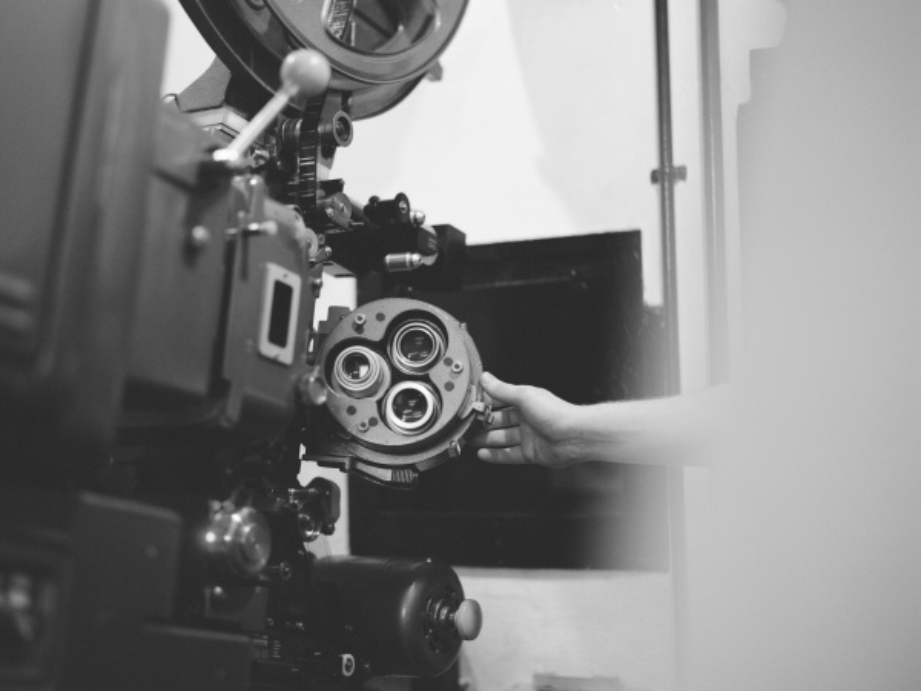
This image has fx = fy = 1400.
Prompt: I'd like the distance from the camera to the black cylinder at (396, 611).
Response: I'd estimate 1.72 m.

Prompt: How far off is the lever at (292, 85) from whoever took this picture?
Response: It's roughly 1.45 m from the lens.

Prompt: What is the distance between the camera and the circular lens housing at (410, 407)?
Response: Around 1.74 m.

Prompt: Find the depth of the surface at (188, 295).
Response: Roughly 1.37 m from the viewpoint.

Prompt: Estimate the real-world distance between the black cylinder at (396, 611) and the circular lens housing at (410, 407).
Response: They're about 0.25 m apart.

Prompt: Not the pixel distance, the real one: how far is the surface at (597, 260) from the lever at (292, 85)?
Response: Looks like 0.99 m.

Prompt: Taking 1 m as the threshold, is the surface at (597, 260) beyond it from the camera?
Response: Yep.

